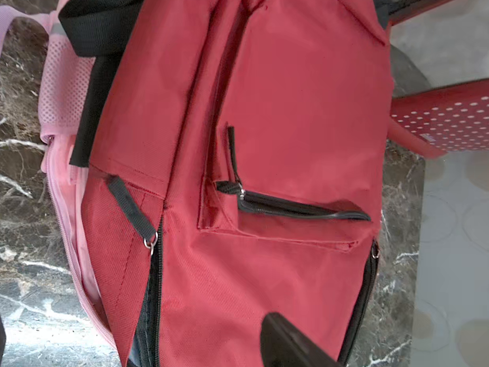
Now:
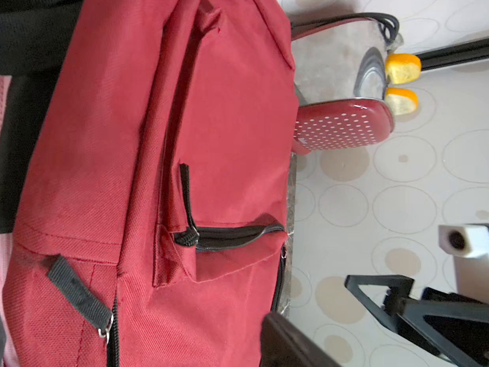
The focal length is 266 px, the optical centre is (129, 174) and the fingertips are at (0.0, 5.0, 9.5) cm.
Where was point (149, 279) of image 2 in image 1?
[193, 221]
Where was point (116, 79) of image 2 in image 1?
[163, 51]
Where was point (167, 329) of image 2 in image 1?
[213, 275]
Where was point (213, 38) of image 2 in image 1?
[263, 15]
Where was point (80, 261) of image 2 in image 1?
[134, 187]
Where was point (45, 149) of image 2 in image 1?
[111, 100]
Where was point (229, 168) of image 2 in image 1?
[289, 141]
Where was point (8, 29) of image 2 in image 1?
[94, 24]
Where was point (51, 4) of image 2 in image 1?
[124, 4]
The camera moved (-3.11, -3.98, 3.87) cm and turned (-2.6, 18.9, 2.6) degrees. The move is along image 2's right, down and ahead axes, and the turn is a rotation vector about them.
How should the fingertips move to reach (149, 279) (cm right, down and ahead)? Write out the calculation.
Same point in image 1: (193, 221)
Lens distortion: small
Without the rotation = (193, 221) rotated by (2.6, -18.9, -2.6) degrees = (106, 207)
Parallax in y = 207 - 279 = -72 px
Pixels from centre = 207 - 174 = 33 px
Depth = (focal length · move down - pixels from centre · move ahead) / parallax = (266 · (-3.98) - 33 · 3.87) / (-72) = (-1058.68 - 127.71) / (-72) = -1186.39 / (-72) = 16.5 cm
Right of the camera ≈ 1.2 cm
Down from the camera ≈ 6.1 cm
From the fingertips = (right, down, depth) - fingertips = (1.2, 6.1, 16.5) - (0.0, 5.0, 9.5) = (1.2, 1.1, 7.0) cm
Between the fingers? no
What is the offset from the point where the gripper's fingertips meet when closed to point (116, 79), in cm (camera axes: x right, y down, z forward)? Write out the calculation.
Same point in image 1: (163, 51)
Lens distortion: small
Without the rotation = (163, 51) rotated by (2.6, -18.9, -2.6) degrees = (68, 34)
Parallax in x = 68 - 116 = -48 px
Pixels from centre = 68 - 129 = -61 px
Depth = (focal length · move right - pixels from centre · move ahead) / parallax = (266 · (-3.11) - (-61) · 3.87) / (-48) = (-827.26 - (-236.07)) / (-48) = -591.19 / (-48) = 12.3 cm
Right of the camera ≈ -0.6 cm
Down from the camera ≈ -4.1 cm
From the fingertips = (right, down, depth) - fingertips = (-0.6, -4.1, 12.3) - (0.0, 5.0, 9.5) = (-0.6, -9.1, 2.8) cm
Between the fingers? no
